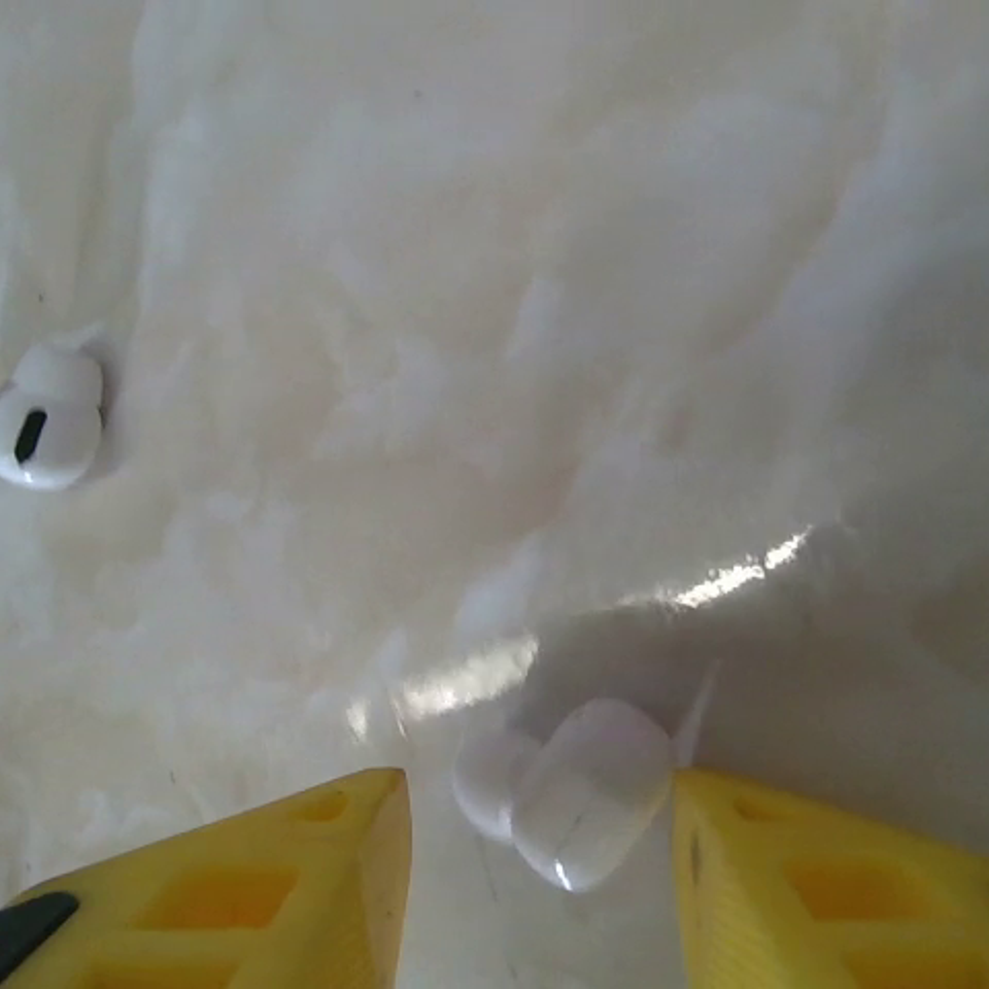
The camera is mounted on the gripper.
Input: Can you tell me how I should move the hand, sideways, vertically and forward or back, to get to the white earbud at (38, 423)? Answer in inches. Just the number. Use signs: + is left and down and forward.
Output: [+2.9, -1.2, +1.7]
